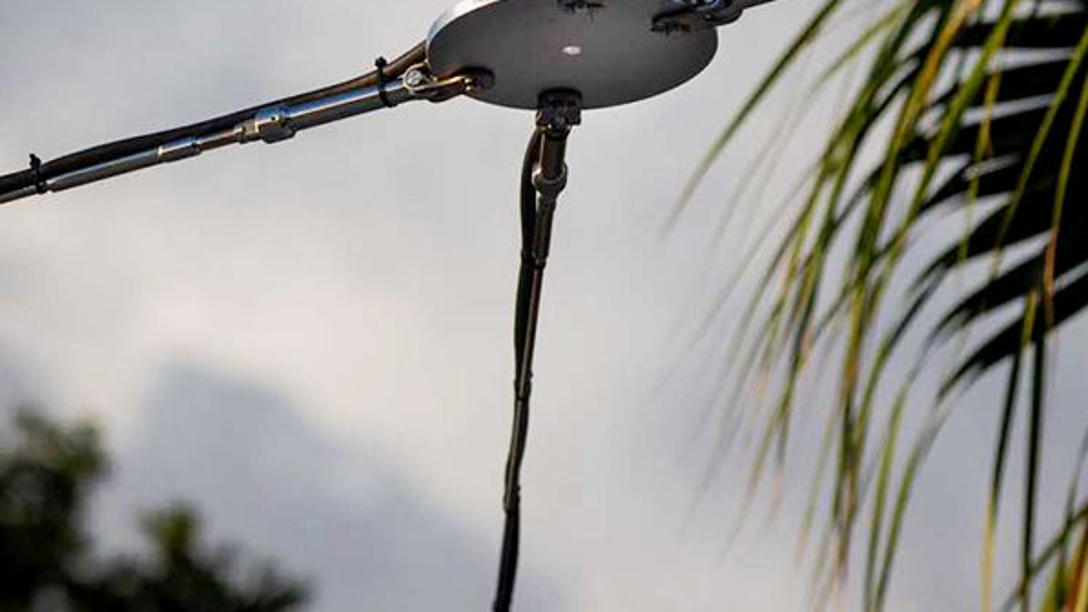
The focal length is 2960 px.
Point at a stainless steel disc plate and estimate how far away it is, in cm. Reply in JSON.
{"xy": [569, 44], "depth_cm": 205.5}
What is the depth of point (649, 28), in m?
2.02
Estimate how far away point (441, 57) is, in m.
2.06
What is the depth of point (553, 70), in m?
2.09
